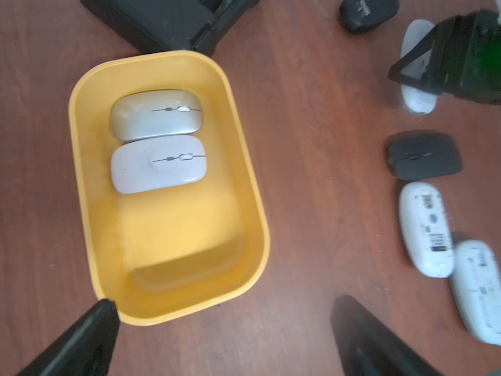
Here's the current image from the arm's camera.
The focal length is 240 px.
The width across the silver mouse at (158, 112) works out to 5.4 centimetres.
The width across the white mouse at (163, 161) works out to 5.6 centimetres.
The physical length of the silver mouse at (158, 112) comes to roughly 11.0 centimetres.
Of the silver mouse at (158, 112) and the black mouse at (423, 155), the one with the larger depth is the black mouse.
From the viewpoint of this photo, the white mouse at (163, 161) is 27.5 centimetres away.
